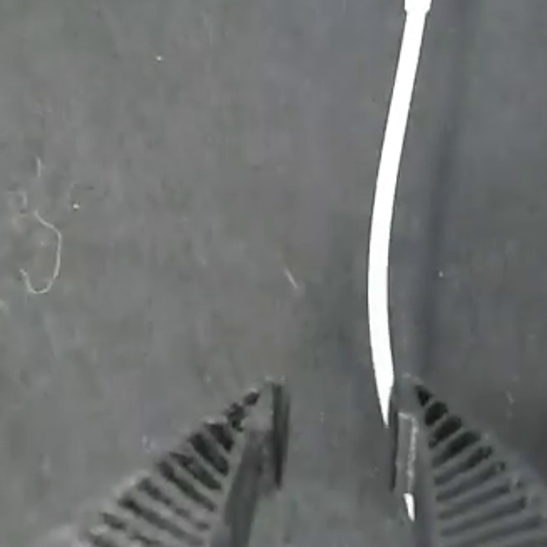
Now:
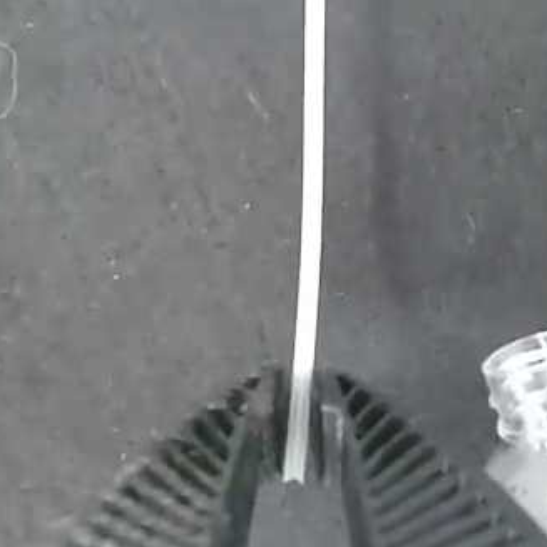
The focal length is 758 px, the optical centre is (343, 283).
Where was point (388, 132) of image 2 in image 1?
[422, 308]
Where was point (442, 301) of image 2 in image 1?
hidden
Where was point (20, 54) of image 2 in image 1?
[66, 234]
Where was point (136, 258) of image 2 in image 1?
[167, 433]
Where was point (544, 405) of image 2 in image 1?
out of view
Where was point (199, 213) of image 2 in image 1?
[233, 387]
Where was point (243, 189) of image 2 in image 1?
[277, 364]
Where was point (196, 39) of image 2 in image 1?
[236, 220]
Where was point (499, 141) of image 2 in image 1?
[532, 317]
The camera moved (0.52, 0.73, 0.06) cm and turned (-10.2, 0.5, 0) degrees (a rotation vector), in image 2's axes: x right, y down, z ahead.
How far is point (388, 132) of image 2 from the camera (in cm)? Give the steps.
Match in image 1: (422, 308)
Lens distortion: small
Corrected for the turn = (422, 308) rotated by (10.2, -0.5, 0) degrees = (416, 172)
Parallax in y = 172 - 132 = 40 px
Pixels from centre = 172 - 283 = -111 px
Depth = (focal length · move down - pixels from centre · move ahead) / parallax = (758 · 0.73 - (-111) · 0.06) / 40 = (553.34 - (-6.66)) / 40 = 560 / 40 = 14.0 cm
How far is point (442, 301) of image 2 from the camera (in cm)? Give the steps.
Match in image 1: hidden, so can't triangulate
Depth by eye ≈ 14.3 cm
